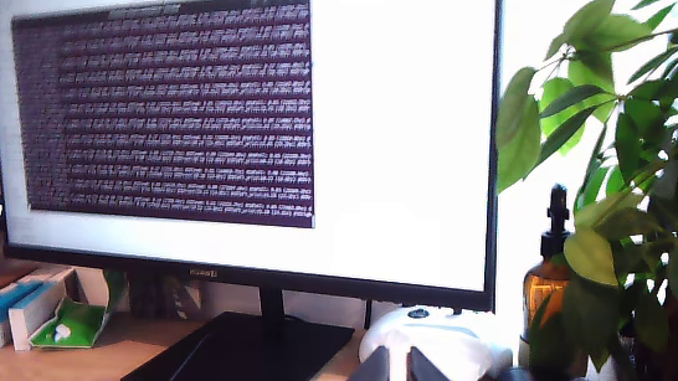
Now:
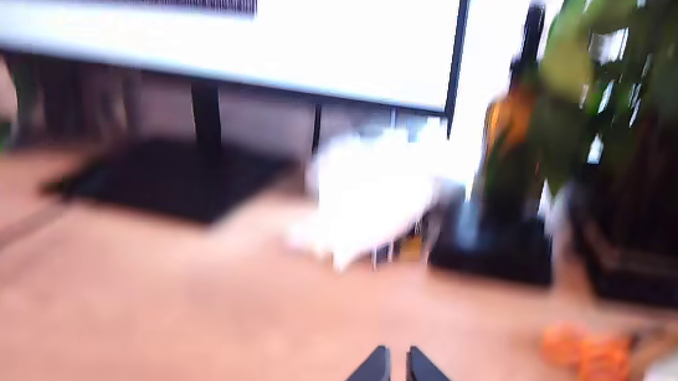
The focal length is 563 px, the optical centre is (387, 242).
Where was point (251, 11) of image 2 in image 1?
[310, 225]
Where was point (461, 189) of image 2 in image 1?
[508, 354]
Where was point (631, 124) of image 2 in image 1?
[662, 304]
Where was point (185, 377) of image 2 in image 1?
out of view
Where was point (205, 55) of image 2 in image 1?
[272, 259]
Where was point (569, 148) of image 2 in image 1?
[604, 325]
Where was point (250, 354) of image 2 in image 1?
out of view
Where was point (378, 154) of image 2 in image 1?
[426, 330]
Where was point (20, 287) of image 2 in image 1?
out of view
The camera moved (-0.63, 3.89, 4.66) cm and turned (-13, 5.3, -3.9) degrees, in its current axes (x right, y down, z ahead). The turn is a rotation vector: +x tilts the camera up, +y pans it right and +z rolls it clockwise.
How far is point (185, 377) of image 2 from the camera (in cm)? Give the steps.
Match in image 1: out of view, so can't triangulate
Depth by eye ~ 32.1 cm
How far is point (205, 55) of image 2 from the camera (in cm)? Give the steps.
Match in image 1: (272, 259)
Lens distortion: small
Corrected for the turn = (272, 259) rotated by (13, -5.3, 3.9) degrees = (217, 118)
Shift in y = 118 - 55 = 63 px
Pixels from centre = 118 - 242 = -124 px
Depth = (focal length * move down - pixels from centre * move ahead) / shift = (563 * 3.89 - (-124) * 4.66) / 63 = (2190.07 - (-577.84)) / 63 = 2767.91 / 63 = 43.9 cm
